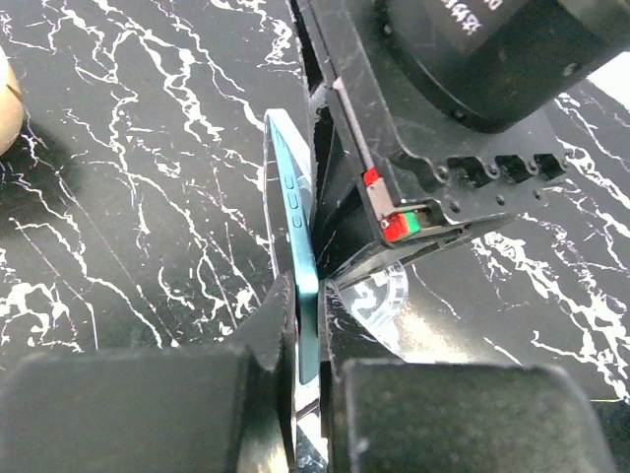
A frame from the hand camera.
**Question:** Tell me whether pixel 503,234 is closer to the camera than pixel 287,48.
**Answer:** yes

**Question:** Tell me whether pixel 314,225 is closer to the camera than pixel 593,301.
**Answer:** yes

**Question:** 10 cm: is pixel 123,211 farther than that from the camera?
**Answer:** yes

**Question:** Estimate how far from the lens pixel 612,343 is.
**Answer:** 30.2 cm

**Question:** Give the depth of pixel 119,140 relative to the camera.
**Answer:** 32.2 cm

